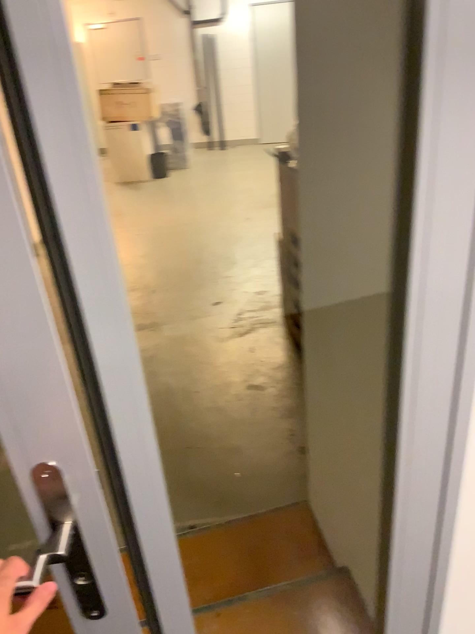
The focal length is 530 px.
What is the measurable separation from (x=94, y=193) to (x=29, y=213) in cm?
12

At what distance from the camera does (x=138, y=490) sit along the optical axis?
0.83 meters

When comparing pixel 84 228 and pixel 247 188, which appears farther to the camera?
pixel 247 188

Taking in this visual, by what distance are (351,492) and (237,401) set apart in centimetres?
151

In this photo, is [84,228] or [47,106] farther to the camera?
[84,228]

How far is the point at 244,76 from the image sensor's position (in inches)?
102

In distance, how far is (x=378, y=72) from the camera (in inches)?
35.4

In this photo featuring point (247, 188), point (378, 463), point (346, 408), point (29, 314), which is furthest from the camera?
point (247, 188)

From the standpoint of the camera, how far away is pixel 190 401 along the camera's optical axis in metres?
3.09

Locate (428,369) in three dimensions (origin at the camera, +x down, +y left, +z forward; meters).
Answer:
(0.10, -0.31, 0.86)

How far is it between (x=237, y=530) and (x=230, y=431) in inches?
27.6

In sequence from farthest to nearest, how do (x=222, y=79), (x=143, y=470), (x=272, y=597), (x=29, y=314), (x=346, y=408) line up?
(x=222, y=79)
(x=272, y=597)
(x=346, y=408)
(x=143, y=470)
(x=29, y=314)

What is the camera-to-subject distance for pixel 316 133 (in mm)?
1134

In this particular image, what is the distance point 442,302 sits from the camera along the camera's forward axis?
0.78 m

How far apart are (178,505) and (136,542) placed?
1.63 m

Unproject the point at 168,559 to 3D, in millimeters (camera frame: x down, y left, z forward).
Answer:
(423, 116, 894)

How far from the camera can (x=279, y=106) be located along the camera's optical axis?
2.70 metres

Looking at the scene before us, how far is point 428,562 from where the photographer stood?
1.10 m

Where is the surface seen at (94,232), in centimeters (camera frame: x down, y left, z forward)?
(-10, 18, 66)

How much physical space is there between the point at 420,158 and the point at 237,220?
2286 mm

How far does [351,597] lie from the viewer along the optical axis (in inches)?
65.3

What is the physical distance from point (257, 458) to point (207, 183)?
4.79 ft

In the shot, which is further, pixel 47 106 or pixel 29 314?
pixel 47 106
